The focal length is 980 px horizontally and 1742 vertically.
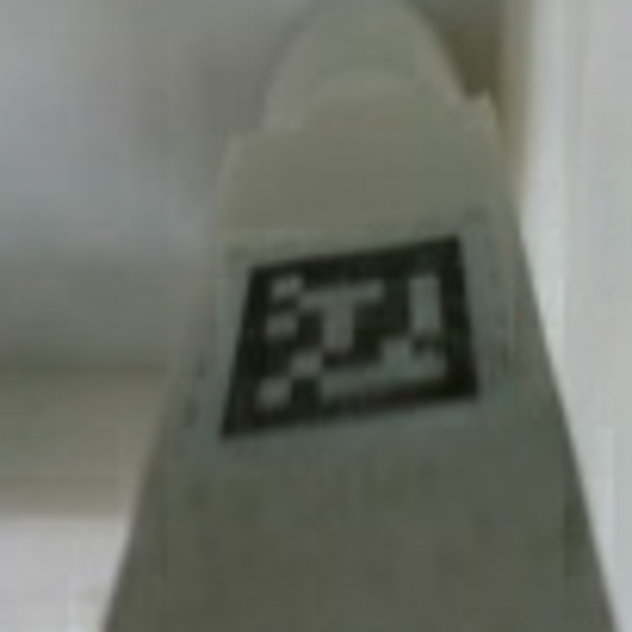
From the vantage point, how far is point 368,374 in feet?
0.258

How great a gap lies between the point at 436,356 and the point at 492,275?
0.033ft

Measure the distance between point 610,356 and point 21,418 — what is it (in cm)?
8.3

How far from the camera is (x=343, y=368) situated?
0.080 metres

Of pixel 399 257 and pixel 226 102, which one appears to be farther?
pixel 226 102

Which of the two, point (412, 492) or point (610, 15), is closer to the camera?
point (412, 492)

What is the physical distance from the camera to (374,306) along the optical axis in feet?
0.281

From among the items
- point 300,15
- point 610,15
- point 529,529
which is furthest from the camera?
point 300,15

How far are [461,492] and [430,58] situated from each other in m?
0.070

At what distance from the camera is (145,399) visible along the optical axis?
0.150 m

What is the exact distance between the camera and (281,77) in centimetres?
14.0

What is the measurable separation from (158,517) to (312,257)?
1.05 inches

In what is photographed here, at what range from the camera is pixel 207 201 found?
149mm

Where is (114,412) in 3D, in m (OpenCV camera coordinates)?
(-0.029, 0.008, 0.148)

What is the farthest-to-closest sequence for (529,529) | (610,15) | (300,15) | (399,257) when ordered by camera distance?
1. (300,15)
2. (610,15)
3. (399,257)
4. (529,529)

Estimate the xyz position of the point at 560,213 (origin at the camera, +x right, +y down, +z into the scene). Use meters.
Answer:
(0.031, -0.007, 0.122)

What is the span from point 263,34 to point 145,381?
0.035 meters

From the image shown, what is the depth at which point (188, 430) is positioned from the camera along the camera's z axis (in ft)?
0.242

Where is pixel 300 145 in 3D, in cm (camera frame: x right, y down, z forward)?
(-0.2, -1.1, 10.9)

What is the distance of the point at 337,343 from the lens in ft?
0.270

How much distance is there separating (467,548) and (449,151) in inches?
1.73

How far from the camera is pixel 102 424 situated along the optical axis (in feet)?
0.478

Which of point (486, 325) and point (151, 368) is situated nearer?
point (486, 325)
